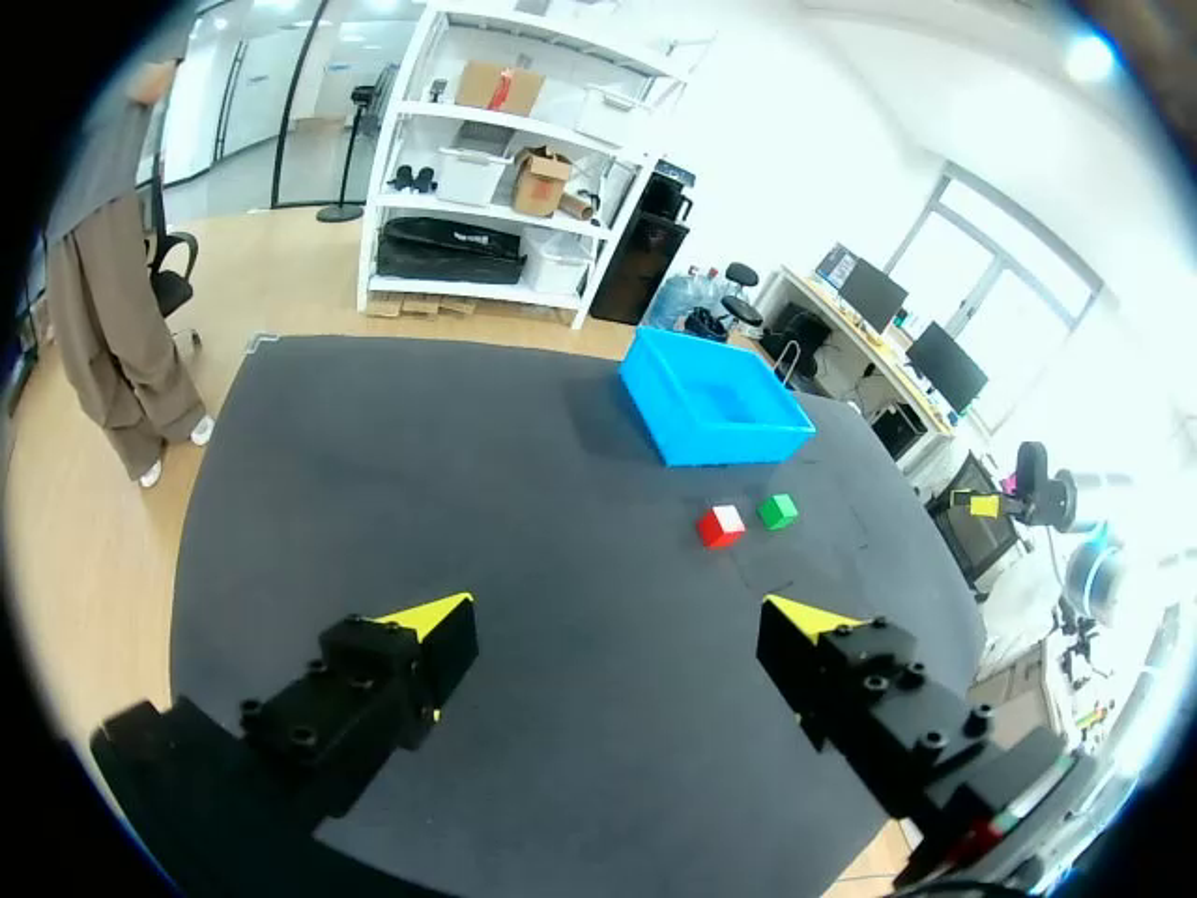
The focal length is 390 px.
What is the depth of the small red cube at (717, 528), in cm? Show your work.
Physical size ≈ 4.4 cm
Endpoints: (700, 537), (740, 517)
Apparent size = √((740 - 700)² + (537 - 517)²) = 45 px
Depth = focal length · physical size / apparent size = 390 · 4.4 / 45 = 38.1 cm
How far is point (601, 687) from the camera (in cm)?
23.8
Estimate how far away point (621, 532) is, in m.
0.340
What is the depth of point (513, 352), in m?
0.449
